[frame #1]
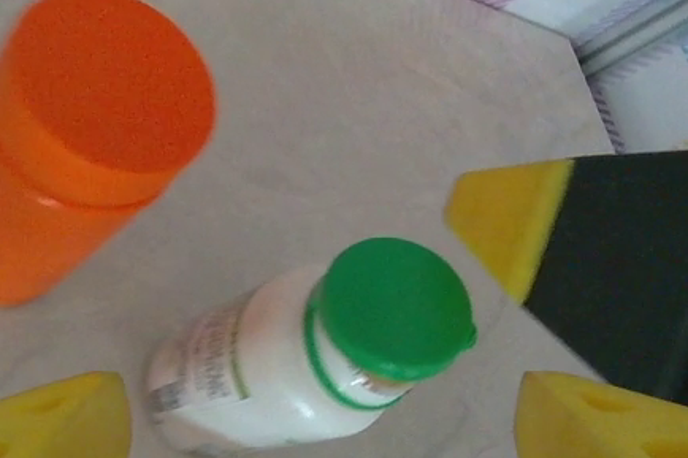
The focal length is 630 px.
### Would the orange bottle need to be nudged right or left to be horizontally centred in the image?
right

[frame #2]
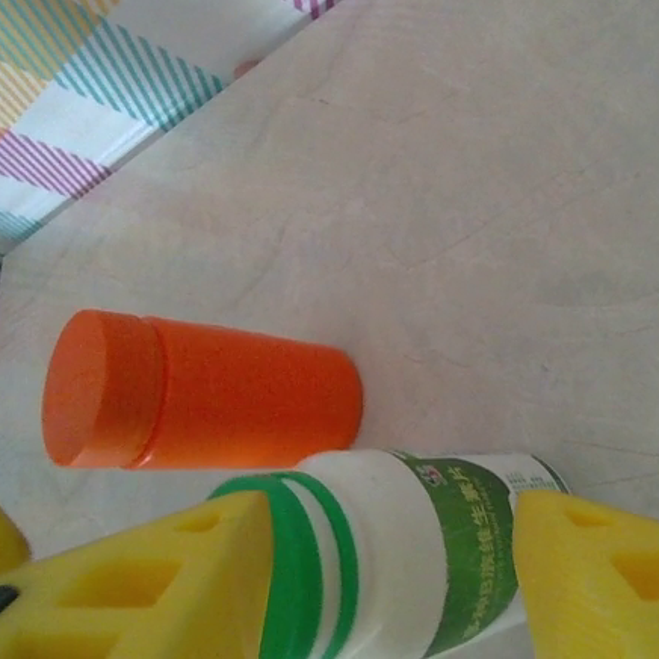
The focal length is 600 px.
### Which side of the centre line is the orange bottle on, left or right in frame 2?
left

